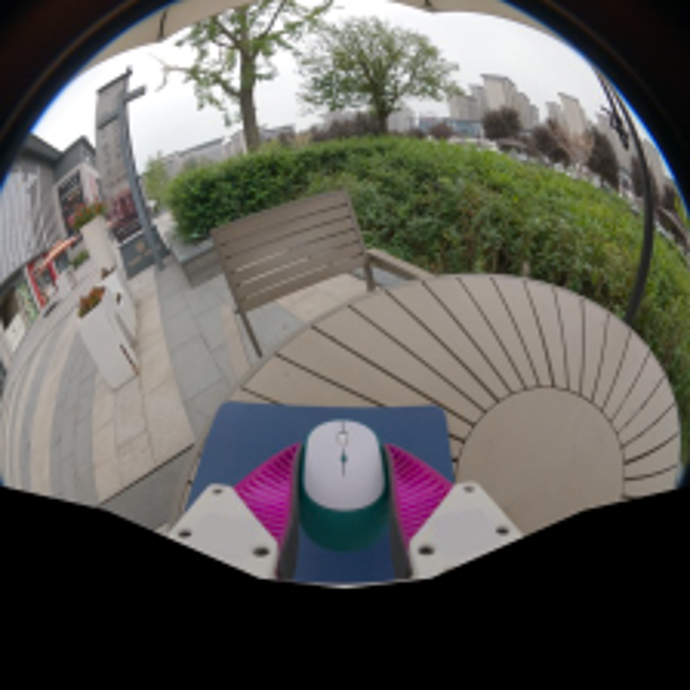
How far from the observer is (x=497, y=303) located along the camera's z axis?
39.1 cm

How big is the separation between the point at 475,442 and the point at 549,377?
14.6 cm

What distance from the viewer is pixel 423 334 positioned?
1.187 feet

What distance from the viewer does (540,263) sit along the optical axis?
1.22 m

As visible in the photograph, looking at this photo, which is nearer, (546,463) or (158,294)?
(546,463)

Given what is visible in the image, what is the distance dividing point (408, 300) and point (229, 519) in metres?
0.40

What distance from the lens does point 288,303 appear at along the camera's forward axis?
6.229ft

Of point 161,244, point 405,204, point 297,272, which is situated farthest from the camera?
point 161,244

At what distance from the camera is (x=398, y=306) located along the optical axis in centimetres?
41.9

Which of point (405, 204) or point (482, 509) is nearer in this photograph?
point (482, 509)

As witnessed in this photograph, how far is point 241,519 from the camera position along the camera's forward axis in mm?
75

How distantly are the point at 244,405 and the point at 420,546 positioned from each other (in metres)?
0.27

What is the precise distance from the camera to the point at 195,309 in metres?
2.06

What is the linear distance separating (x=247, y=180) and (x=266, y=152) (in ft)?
1.48

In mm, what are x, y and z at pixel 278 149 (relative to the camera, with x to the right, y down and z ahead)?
(-810, -2371, 2577)

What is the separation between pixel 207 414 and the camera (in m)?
1.22

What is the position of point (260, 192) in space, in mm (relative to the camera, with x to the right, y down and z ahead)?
(-976, -1739, 2641)

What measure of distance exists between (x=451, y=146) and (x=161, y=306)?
3.48m

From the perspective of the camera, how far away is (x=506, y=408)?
25.3 centimetres

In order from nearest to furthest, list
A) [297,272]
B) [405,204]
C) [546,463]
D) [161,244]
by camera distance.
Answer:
1. [546,463]
2. [297,272]
3. [405,204]
4. [161,244]

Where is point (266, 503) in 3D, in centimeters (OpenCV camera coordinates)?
(-3.1, 6.3, 9.0)

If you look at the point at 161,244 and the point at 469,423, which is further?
the point at 161,244

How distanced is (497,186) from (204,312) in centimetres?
254.8
